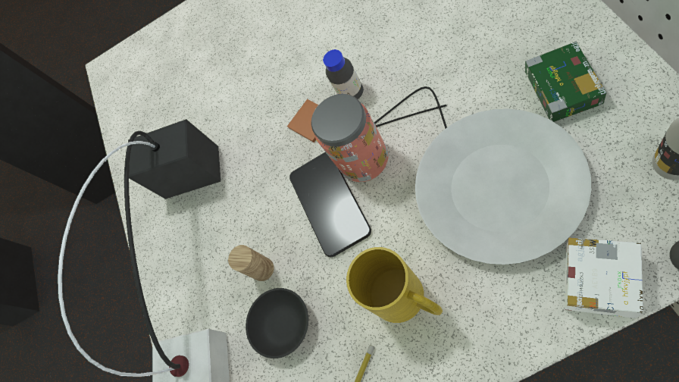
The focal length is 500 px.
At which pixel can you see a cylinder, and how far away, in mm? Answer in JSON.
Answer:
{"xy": [251, 263], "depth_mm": 684}

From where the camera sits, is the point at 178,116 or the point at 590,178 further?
the point at 178,116

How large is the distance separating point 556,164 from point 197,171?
20.67 inches

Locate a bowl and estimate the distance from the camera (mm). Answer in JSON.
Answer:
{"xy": [276, 323], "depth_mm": 708}

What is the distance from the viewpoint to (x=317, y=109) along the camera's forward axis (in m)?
0.664

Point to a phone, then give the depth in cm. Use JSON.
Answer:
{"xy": [330, 205], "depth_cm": 74.5}

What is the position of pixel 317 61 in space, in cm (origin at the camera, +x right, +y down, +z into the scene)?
(-3.7, -22.2, 86.4)

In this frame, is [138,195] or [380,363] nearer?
[380,363]

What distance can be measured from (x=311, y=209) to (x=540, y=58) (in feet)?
1.275

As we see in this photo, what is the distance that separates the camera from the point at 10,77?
1.532 metres

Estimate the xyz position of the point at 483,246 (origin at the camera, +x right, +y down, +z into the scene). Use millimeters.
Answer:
(186, 72, 647)

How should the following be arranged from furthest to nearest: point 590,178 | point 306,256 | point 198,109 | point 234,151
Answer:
1. point 198,109
2. point 234,151
3. point 306,256
4. point 590,178

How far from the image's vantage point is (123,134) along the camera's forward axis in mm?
947

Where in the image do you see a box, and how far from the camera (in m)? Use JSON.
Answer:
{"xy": [564, 82], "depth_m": 0.677}

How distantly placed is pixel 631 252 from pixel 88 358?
625mm

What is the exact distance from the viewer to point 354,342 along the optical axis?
26.30 inches

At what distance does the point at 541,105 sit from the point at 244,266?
18.47 inches

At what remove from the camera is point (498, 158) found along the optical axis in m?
0.694

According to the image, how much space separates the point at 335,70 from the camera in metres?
0.743

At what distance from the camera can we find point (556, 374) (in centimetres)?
139.6

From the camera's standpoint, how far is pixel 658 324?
1.364m
